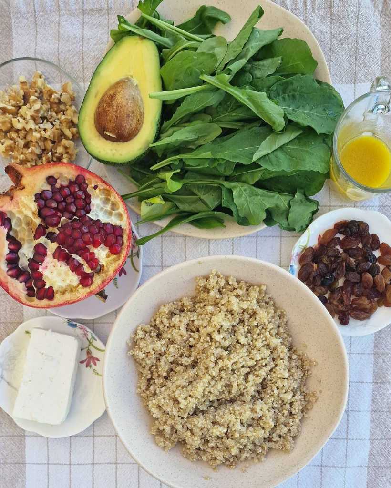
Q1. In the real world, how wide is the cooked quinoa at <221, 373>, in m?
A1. 0.163 m

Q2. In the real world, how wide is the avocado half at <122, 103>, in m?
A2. 0.066 m

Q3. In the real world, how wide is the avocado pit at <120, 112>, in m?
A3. 0.041 m

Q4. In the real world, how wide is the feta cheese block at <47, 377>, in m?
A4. 0.048 m

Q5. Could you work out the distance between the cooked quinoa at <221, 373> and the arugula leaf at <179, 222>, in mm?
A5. 143 mm

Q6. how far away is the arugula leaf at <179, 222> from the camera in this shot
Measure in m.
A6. 0.610 m

